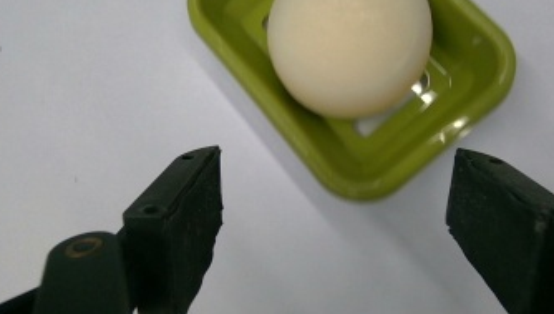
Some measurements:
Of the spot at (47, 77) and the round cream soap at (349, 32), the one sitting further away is the spot at (47, 77).
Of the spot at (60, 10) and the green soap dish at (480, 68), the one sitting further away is the spot at (60, 10).
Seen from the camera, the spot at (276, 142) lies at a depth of eighteen centimetres.
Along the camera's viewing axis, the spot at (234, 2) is seventeen centimetres out.
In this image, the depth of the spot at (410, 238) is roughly sixteen centimetres.
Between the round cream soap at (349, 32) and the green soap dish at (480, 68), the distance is six centimetres.
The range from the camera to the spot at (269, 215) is eighteen centimetres.
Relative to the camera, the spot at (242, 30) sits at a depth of eighteen centimetres.
